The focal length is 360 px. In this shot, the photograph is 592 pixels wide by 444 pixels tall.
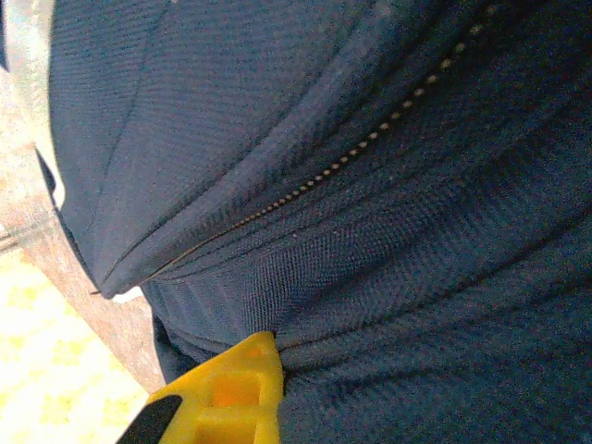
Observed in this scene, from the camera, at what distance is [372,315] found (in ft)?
0.23

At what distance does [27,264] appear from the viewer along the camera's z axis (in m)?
0.72

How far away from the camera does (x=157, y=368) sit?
50.8 centimetres

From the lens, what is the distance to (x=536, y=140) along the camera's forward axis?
63 mm

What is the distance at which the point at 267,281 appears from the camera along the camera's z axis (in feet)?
0.32

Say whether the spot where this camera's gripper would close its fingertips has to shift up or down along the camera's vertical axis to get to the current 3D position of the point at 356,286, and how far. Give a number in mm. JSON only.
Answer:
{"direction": "up", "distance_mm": 21}

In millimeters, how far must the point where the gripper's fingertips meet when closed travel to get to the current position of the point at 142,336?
463

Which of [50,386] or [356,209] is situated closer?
[356,209]

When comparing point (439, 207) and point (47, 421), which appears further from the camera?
point (47, 421)

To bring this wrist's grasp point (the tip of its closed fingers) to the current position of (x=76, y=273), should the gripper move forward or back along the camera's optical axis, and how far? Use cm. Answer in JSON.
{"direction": "forward", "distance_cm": 43.8}

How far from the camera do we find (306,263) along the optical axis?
9.0cm

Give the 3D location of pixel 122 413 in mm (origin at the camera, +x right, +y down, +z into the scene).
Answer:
(-319, 351, 645)

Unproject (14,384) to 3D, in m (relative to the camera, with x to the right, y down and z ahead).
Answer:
(-0.481, 0.279, 0.605)

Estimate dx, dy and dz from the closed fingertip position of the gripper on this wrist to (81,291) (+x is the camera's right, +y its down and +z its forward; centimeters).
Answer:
(-33.9, 7.8, 46.4)

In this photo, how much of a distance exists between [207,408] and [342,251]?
0.04 m

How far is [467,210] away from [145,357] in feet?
1.82

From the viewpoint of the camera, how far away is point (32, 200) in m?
0.50

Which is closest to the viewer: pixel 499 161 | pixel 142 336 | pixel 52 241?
pixel 499 161

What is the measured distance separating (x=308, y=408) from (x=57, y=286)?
710 mm

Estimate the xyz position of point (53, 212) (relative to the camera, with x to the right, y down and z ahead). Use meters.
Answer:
(-0.328, -0.009, 0.477)

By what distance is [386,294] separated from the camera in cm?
7.0

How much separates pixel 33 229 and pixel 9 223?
0.376 feet

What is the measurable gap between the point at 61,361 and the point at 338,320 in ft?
2.51

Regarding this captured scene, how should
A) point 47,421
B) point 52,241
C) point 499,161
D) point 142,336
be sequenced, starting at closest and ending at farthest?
point 499,161 → point 142,336 → point 52,241 → point 47,421

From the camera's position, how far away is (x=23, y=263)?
2.361 feet

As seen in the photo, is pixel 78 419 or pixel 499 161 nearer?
pixel 499 161
